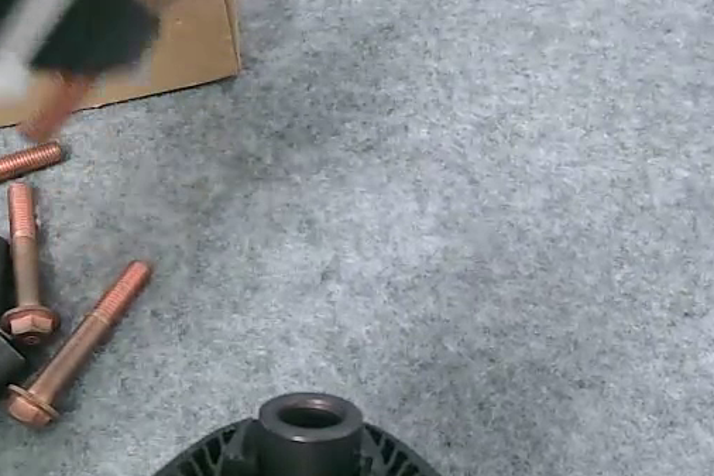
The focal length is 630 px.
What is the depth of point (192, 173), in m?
0.281
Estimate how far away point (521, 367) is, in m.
0.248
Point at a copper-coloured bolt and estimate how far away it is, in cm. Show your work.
Pixel: (28, 404)
Endpoints: (17, 419), (142, 290)
Size in the image = √((142 − 17)² + (419 − 290)²) = 180 px
True size ≈ 6.6 cm
Distance = focal length × true size ÷ size in the image = 630 × 6.6 ÷ 180 = 23.1 cm
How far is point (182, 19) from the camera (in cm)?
26.2
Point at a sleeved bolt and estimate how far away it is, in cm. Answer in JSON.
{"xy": [28, 321], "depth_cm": 23.6}
